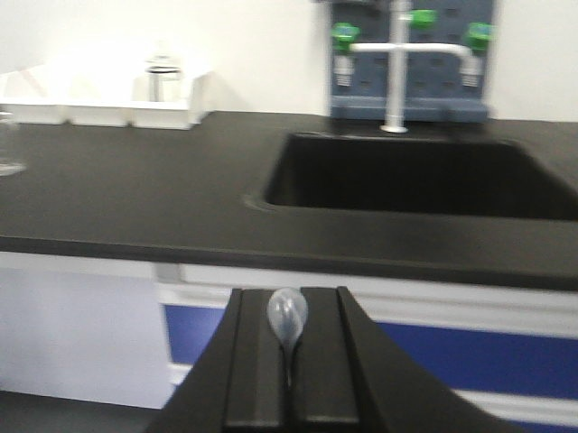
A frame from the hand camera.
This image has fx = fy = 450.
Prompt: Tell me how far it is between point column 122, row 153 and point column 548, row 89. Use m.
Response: 0.999

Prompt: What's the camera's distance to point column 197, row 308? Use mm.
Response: 629

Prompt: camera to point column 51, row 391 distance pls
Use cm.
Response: 100.2

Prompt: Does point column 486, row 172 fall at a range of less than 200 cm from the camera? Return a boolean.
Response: True

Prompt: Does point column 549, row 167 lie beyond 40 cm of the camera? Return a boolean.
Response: True

